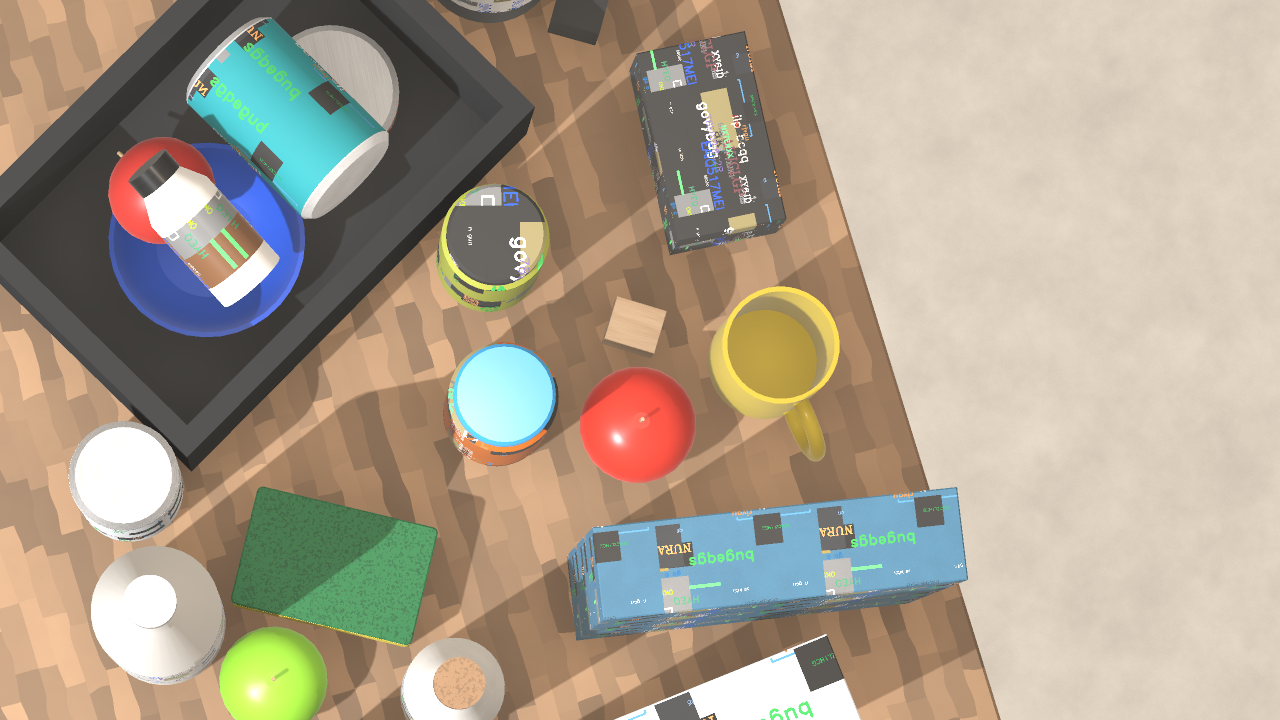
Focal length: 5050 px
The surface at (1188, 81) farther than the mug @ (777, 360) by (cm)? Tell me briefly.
Around 97 centimetres deeper.

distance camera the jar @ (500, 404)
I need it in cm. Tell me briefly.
I'd estimate 304 centimetres.

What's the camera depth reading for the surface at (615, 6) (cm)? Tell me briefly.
Maybe 321 centimetres.

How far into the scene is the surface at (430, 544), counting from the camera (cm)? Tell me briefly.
I'd estimate 313 centimetres.

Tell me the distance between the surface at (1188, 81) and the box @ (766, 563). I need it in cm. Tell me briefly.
About 137 centimetres apart.

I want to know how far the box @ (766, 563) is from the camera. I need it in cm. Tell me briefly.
I'd say 289 centimetres.

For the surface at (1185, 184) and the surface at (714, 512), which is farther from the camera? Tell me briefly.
The surface at (1185, 184).

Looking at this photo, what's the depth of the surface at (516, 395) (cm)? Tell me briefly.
304 centimetres from the camera.

